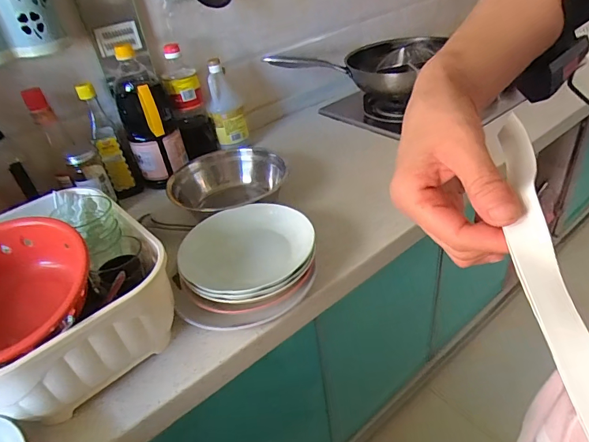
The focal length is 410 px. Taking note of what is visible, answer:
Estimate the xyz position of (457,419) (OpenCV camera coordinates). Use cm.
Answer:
(47.9, 58.4, 119.9)

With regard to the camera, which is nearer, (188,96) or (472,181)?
(472,181)

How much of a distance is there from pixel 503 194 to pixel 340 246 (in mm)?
475

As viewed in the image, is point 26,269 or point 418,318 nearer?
point 26,269

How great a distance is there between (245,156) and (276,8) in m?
0.452

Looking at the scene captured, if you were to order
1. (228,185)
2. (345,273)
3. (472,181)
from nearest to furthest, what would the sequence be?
(472,181) → (345,273) → (228,185)

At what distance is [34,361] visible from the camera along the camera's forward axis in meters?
0.403

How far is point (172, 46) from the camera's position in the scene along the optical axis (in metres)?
0.824

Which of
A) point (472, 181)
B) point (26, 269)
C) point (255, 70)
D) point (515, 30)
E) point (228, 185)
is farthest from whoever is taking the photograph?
point (255, 70)

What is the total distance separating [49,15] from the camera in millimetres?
685

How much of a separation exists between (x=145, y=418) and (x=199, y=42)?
0.769m

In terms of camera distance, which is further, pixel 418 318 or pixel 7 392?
pixel 418 318

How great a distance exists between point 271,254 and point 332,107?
0.639 m

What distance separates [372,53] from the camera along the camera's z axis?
1.102 m

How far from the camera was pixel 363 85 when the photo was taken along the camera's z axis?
3.265ft

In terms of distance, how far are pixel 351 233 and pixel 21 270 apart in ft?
1.597

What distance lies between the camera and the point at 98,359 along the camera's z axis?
46.2cm

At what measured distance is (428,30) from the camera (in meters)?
1.388

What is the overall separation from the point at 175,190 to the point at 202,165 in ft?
0.336

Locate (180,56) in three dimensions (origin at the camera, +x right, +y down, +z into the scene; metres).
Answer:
(-0.234, -0.340, 0.840)

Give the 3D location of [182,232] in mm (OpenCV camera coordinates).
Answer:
(-205, 21, 746)

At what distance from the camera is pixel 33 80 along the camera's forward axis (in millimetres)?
741

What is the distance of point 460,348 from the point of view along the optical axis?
1261 mm
